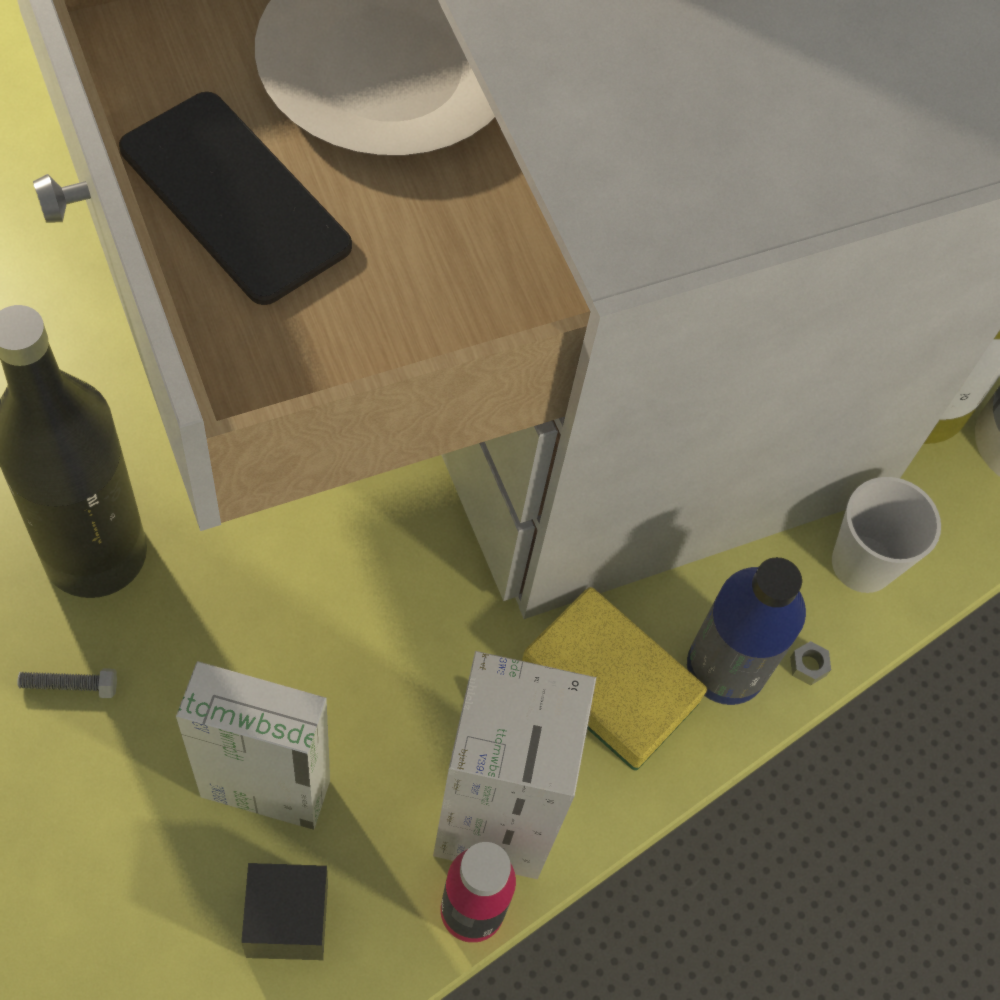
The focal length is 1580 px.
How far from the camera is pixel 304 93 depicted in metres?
1.003

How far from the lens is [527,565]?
44.04 inches

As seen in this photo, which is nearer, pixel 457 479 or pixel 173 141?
pixel 173 141

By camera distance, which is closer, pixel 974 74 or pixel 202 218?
pixel 974 74

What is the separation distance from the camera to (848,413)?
1052 millimetres

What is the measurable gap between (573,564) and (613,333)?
30.8 centimetres

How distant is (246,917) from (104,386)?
0.440 metres

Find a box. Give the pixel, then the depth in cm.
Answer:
(514, 760), 90.5 cm

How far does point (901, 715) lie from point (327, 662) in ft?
4.052

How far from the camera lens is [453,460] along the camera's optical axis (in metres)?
1.173

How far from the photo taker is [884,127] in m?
0.876

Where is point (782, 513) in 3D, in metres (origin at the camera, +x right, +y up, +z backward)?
(0.210, -0.010, -1.179)

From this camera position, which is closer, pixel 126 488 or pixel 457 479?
pixel 126 488

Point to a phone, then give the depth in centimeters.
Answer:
(235, 197), 96.6 centimeters

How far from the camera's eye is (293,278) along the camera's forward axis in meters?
0.943

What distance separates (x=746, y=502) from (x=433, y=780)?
296 mm

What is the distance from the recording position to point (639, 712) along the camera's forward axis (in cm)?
110.7

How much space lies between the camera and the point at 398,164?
998mm

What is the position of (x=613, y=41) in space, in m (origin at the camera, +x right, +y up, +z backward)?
(0.064, 0.257, -0.888)
